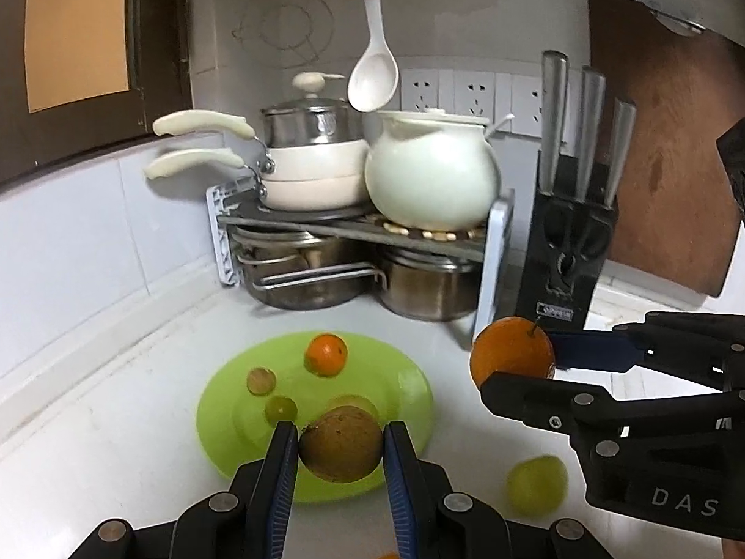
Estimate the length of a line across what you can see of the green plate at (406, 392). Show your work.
Physical size ≈ 22.2 cm
Edges: (197, 413), (428, 384)
Apparent size = √((428 − 197)² + (413 − 384)²) = 233 px
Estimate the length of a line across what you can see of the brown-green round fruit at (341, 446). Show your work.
Physical size ≈ 2.5 cm
Edges: (341, 405), (341, 483)
Apparent size = 483 − 405 = 78 px
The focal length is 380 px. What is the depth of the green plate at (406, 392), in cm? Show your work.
Distance = focal length × physical size / apparent size = 380 × 22.2 / 233 = 36.2 cm
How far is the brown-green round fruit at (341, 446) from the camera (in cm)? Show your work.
Distance = focal length × physical size / apparent size = 380 × 2.5 / 78 = 12.2 cm
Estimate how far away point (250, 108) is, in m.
0.503
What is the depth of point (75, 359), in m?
0.384
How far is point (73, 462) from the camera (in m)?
0.290
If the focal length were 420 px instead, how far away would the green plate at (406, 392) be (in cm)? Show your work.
Distance = focal length × physical size / apparent size = 420 × 22.2 / 233 = 40.0 cm
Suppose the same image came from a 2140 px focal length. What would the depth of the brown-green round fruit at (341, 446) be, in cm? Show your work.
Distance = focal length × physical size / apparent size = 2140 × 2.5 / 78 = 68.6 cm
